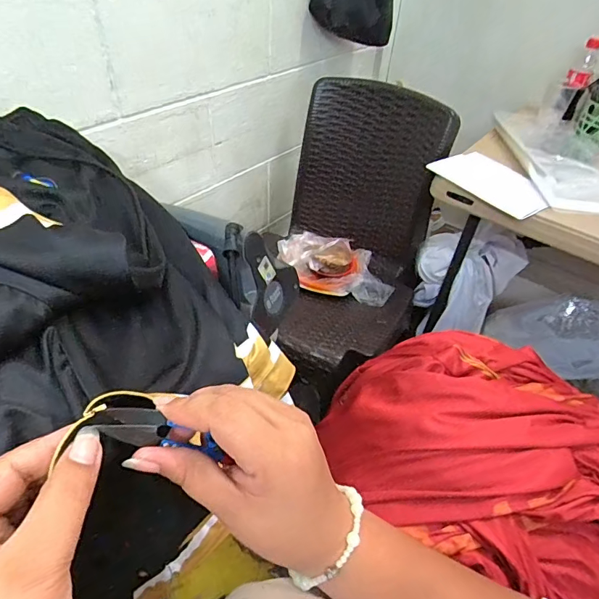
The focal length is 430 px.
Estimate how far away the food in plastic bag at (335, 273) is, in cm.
106.5
